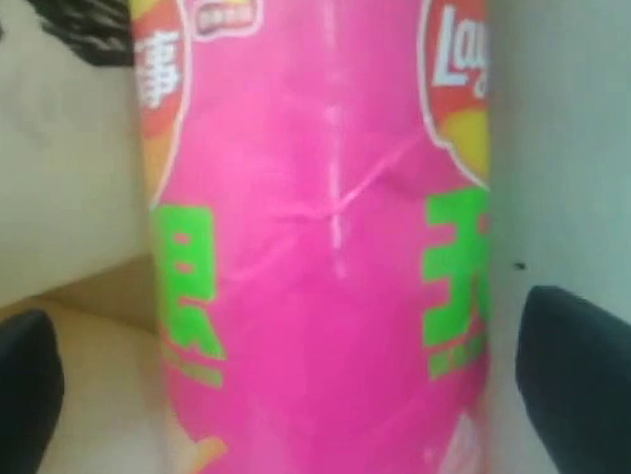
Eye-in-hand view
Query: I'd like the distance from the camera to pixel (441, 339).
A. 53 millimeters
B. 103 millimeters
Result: B
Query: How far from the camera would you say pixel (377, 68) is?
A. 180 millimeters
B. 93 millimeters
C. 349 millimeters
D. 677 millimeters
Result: B
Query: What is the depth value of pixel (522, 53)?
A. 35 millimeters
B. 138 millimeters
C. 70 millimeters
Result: B
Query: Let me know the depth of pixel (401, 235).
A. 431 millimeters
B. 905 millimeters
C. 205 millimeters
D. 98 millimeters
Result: D
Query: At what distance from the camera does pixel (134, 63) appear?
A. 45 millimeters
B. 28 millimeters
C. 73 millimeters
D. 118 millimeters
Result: D
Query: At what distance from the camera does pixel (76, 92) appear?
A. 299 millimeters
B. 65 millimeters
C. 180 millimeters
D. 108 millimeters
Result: D
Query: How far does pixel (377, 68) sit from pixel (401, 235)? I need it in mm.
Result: 26 millimeters
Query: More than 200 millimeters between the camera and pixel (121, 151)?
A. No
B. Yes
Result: A
